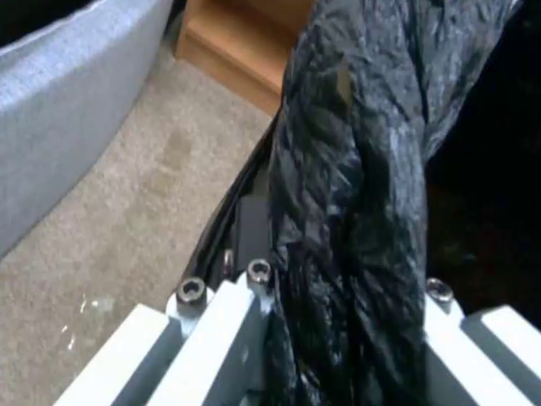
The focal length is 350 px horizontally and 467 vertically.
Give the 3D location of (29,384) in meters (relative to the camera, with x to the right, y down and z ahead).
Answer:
(-0.249, 0.141, 0.351)

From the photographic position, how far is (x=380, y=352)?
0.237 ft

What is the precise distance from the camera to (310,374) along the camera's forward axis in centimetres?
8.0

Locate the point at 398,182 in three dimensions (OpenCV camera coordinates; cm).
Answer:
(2.8, -0.3, 7.7)

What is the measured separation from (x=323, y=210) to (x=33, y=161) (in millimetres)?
406

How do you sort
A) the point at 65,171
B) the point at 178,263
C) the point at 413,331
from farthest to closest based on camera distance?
the point at 178,263 → the point at 65,171 → the point at 413,331

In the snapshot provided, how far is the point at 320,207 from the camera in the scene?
0.082m

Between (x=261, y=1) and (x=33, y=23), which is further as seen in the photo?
(x=261, y=1)

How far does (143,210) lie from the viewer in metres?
0.532

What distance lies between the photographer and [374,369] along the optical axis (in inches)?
2.89

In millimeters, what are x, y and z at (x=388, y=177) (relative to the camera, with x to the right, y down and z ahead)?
(26, -4, 77)

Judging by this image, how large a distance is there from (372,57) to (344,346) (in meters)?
0.052

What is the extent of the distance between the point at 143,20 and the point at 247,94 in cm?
34.6

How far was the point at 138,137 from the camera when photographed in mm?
607

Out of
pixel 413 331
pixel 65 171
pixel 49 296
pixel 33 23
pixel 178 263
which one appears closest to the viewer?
pixel 413 331

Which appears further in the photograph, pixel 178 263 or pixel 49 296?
pixel 178 263

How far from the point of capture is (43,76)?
1.124ft

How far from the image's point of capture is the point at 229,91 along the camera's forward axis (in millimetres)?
823

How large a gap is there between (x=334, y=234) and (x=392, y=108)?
26 mm

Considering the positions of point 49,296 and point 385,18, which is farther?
point 49,296

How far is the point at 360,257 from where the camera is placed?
0.077 metres

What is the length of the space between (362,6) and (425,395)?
72 millimetres

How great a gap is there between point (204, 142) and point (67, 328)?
36.6 cm
